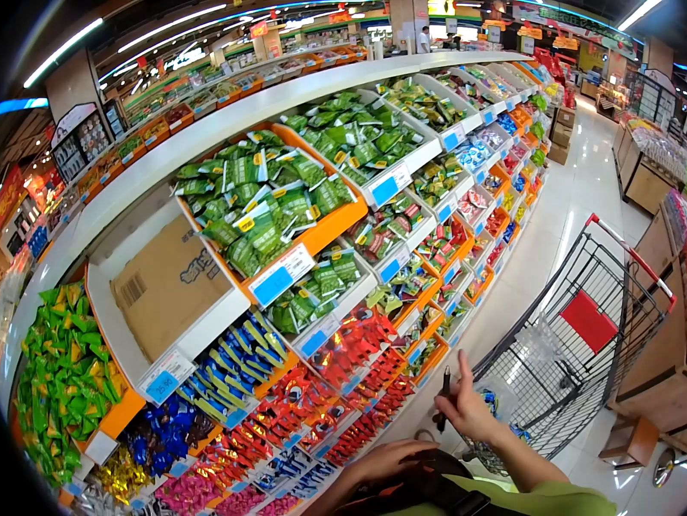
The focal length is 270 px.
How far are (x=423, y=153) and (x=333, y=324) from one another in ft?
1.168

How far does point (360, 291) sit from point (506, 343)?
2.735ft

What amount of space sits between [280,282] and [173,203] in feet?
0.864

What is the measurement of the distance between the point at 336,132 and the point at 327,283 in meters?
0.271

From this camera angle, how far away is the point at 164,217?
1.271ft

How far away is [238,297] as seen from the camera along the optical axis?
0.305m

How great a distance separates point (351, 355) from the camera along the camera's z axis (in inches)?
23.16

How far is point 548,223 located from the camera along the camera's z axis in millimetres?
1783

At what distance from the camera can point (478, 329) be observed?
1.498 meters

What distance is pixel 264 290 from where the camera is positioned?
32.6cm

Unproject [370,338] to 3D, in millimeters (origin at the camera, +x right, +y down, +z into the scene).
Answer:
(62, 192, 614)

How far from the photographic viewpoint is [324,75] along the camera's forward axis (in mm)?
507

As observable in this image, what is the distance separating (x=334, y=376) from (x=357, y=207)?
15.66 inches

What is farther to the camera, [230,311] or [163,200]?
[163,200]

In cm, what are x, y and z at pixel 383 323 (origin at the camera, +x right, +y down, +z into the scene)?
(9.6, 15.9, 62.3)

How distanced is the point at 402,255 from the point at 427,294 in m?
0.230

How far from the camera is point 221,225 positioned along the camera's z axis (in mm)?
298

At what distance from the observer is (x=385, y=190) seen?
0.399m

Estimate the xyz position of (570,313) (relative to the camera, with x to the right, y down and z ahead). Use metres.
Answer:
(0.921, 0.234, 0.765)
